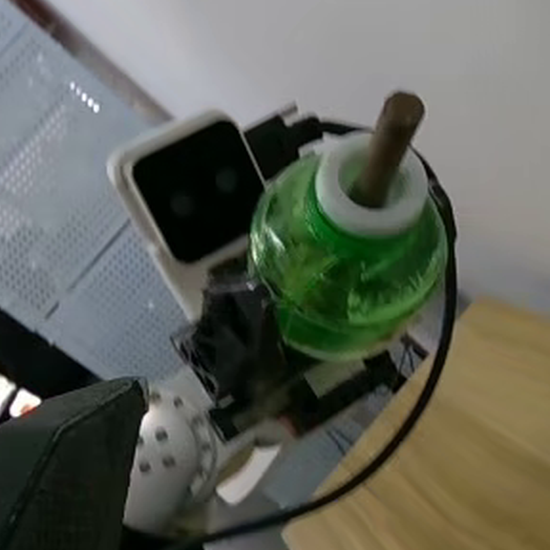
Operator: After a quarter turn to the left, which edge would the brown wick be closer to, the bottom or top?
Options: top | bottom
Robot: top
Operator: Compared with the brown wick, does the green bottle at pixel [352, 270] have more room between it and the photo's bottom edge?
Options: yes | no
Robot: no
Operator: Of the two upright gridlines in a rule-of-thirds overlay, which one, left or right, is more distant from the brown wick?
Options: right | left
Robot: left
